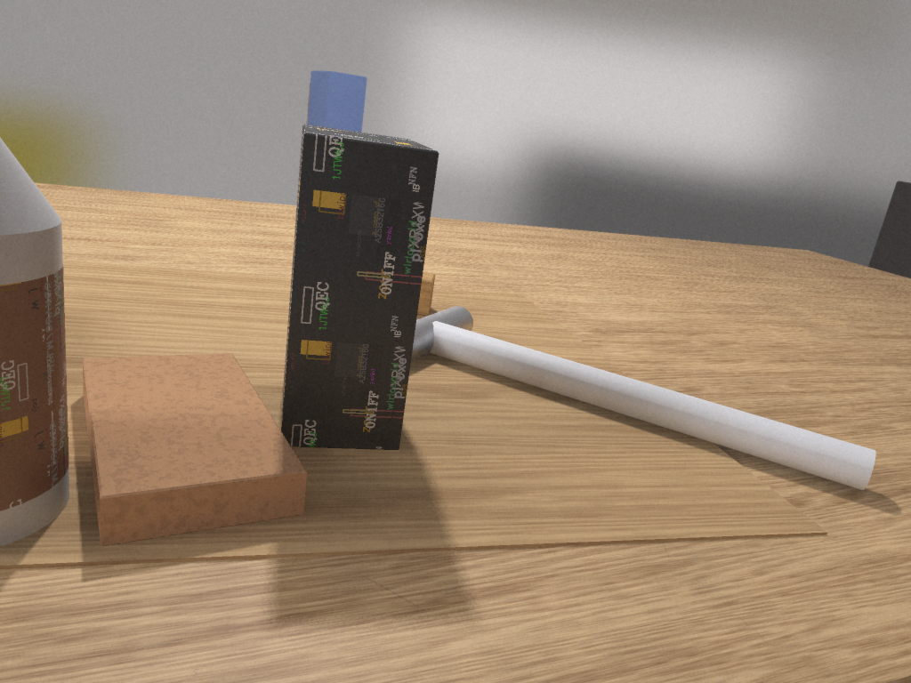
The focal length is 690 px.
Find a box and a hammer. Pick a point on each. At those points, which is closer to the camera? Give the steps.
Box: at (183, 447), depth ≈ 30.3 cm
Hammer: at (645, 400), depth ≈ 45.4 cm
Compare the depths: 30.3 < 45.4
Closer: box
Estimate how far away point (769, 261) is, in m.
1.349
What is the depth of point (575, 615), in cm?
27.2
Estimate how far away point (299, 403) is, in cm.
35.5
